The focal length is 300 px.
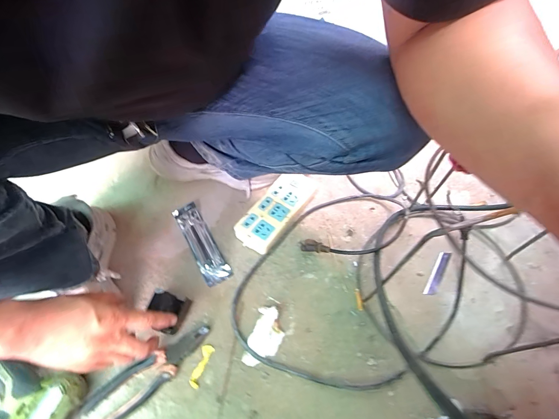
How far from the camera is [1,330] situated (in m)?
0.304

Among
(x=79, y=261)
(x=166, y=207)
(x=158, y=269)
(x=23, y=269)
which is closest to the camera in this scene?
(x=23, y=269)

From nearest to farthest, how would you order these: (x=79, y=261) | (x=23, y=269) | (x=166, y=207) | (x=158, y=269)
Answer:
(x=23, y=269) < (x=79, y=261) < (x=158, y=269) < (x=166, y=207)

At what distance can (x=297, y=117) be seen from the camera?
343mm

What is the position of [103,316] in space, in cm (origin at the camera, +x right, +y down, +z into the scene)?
(-21.7, 13.2, 36.6)

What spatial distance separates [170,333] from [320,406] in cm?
25.5

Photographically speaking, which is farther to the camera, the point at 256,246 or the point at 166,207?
the point at 166,207

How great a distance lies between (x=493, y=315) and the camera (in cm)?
51.2

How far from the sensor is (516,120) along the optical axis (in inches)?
6.61

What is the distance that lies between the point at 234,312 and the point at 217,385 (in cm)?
10.8

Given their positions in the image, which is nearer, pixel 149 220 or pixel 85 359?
pixel 85 359

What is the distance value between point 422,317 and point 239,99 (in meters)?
0.458

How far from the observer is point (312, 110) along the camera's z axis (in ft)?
1.092

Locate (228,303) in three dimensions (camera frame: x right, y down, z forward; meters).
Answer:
(-0.088, 0.164, 0.517)

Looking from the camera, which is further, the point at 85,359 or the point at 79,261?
the point at 79,261

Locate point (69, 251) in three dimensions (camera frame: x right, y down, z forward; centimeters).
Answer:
(-27.5, 5.5, 38.7)

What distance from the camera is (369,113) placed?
0.316 m

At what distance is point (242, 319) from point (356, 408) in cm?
21.6

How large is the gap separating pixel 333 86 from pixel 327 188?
1.118ft

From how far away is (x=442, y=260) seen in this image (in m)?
0.557

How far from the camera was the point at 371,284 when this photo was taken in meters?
0.525

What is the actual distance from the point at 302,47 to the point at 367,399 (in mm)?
491

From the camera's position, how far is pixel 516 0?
0.707ft
